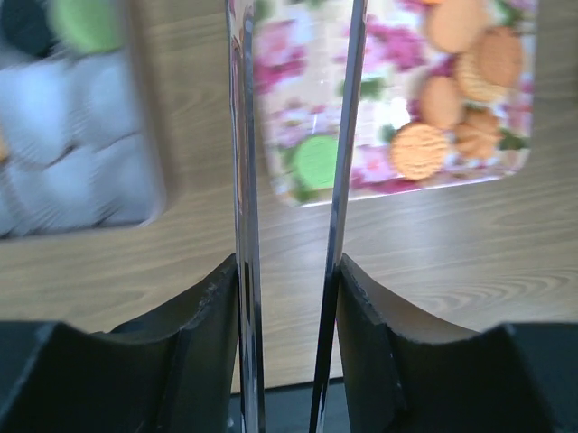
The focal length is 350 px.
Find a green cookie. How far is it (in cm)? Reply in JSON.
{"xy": [316, 155], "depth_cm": 29.6}
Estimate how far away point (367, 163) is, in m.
0.306
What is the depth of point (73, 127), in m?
0.273
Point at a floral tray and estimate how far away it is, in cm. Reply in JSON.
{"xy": [300, 33], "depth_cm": 27.6}
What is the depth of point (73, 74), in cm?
26.3
